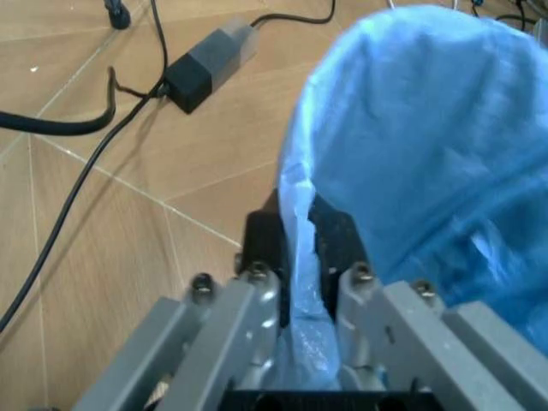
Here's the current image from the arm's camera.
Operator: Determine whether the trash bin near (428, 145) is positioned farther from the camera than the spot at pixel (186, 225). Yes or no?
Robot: No.
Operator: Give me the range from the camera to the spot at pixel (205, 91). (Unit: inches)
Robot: About 17.1 in.
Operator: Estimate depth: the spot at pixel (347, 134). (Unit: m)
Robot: The depth is 0.159 m.
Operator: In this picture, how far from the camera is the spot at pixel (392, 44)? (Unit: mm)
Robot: Approximately 136 mm.
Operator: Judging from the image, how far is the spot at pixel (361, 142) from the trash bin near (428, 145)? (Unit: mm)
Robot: Best guess: 48 mm.
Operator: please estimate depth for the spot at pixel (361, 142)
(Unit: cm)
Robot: I'd say 16.8 cm.
